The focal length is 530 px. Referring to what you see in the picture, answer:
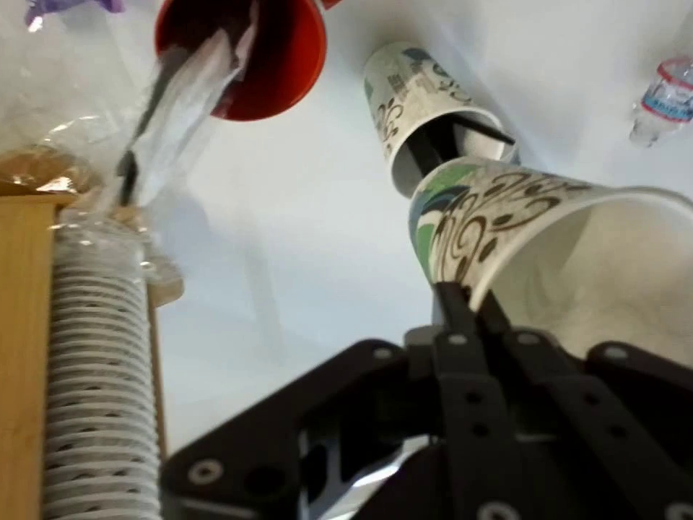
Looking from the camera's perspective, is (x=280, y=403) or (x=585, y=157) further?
(x=585, y=157)

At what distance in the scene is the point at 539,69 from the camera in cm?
47.8

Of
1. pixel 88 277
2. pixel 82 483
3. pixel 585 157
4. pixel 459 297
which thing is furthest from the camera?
pixel 585 157

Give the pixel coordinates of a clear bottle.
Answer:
[685, 90]

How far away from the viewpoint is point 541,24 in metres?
0.441

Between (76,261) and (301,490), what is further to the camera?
(76,261)

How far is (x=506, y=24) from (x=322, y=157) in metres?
0.191

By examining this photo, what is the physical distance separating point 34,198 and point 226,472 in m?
0.394

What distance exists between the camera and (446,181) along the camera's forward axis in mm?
217

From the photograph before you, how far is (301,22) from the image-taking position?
0.306m

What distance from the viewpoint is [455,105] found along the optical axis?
13.79 inches

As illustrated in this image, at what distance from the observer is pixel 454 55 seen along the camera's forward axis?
44.2cm

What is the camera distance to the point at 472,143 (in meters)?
0.400

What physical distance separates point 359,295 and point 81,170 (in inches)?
13.91

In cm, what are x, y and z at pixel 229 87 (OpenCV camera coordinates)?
(-6.6, -9.8, 30.3)

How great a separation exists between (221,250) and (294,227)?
7.8cm

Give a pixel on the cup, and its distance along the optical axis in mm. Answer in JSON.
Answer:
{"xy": [505, 209], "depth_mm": 163}

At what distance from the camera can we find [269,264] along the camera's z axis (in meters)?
0.579

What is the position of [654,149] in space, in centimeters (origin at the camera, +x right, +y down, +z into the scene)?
(35.2, -12.7, 59.6)
